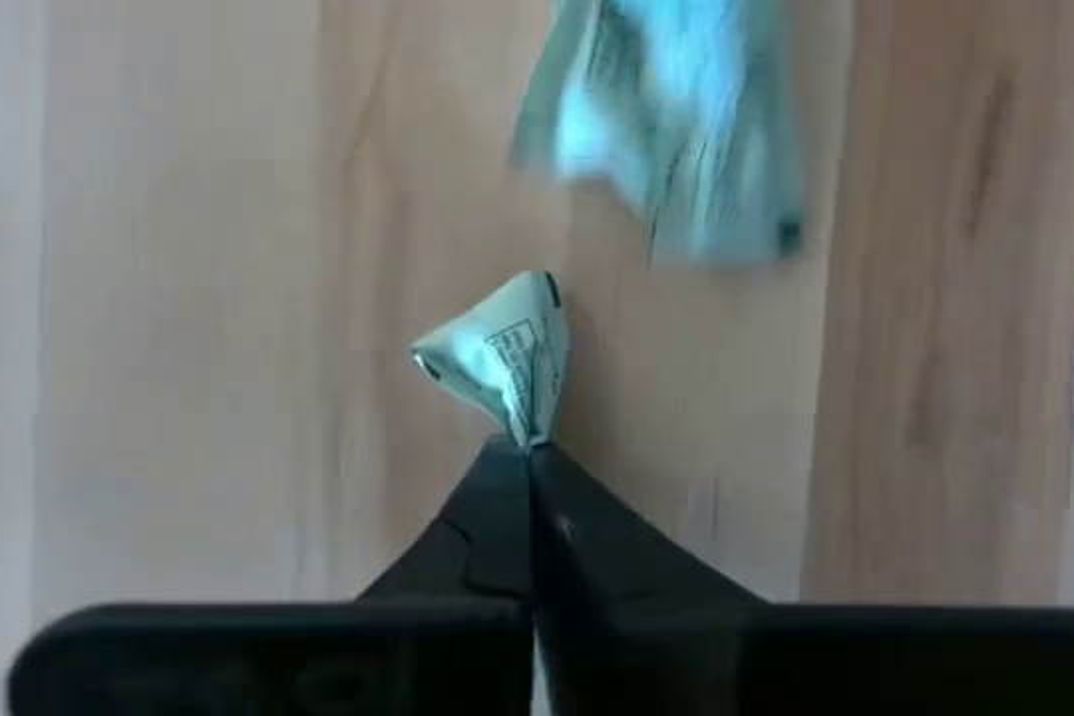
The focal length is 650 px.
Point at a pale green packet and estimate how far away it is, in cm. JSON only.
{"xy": [657, 102], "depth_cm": 9.7}
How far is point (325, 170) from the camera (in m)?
0.103
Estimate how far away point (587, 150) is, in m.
0.100
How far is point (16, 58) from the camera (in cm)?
10.2
